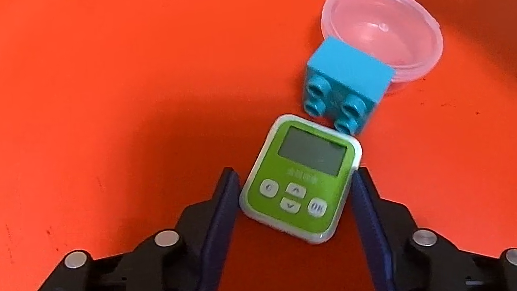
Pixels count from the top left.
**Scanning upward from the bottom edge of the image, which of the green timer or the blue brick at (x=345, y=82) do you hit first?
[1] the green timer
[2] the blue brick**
1

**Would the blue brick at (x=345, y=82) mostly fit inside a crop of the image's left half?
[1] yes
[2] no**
2

